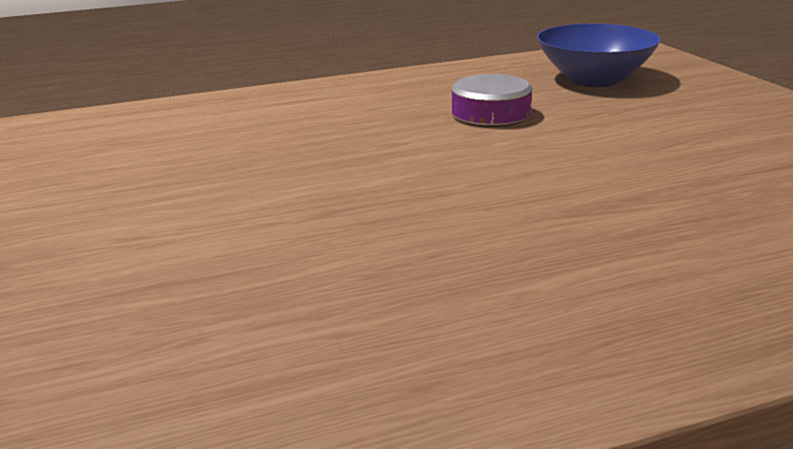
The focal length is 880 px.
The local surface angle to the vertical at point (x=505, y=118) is 1°.
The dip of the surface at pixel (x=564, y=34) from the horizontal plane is 63°.
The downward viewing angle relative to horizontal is 25°.
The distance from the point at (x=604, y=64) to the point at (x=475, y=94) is 17.7cm.
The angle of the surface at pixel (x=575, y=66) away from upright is 38°.
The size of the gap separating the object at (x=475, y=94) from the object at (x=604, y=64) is 7.3cm.
